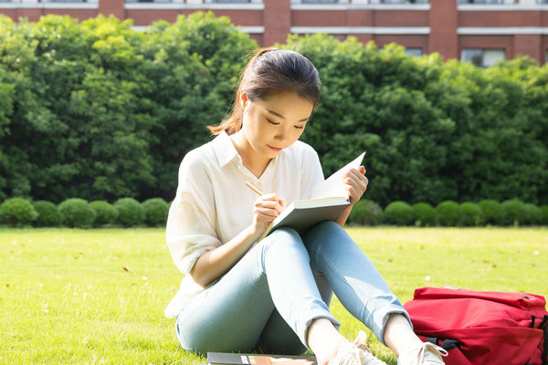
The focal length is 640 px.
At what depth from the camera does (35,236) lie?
416 inches

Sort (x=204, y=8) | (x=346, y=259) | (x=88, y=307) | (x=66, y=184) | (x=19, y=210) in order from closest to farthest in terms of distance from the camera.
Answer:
(x=346, y=259), (x=88, y=307), (x=19, y=210), (x=66, y=184), (x=204, y=8)

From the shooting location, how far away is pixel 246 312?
2.61 meters

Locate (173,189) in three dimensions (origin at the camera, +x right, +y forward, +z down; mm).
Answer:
(-2557, 16469, 175)

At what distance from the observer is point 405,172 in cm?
1653

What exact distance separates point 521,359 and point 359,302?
812mm

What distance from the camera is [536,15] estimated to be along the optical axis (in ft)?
75.5

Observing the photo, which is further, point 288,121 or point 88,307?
point 88,307

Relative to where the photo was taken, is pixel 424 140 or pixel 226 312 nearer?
pixel 226 312

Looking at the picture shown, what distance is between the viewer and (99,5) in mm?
22859

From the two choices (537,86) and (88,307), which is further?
(537,86)

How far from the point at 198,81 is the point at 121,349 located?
13.6 meters

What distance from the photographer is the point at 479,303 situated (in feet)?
9.20

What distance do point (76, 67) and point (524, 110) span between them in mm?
11901

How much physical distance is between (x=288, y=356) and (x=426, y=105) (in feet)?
47.7

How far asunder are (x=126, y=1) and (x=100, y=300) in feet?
66.6

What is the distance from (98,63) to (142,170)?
9.16ft

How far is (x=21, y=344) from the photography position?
10.5ft

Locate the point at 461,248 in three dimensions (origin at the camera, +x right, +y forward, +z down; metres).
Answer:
(2.79, 9.58, 0.98)

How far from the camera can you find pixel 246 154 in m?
2.98

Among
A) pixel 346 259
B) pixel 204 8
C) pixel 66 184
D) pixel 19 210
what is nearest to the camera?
pixel 346 259

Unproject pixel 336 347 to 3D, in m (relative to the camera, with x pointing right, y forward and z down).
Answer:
(0.20, 2.09, 0.53)

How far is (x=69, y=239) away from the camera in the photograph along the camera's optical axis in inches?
403
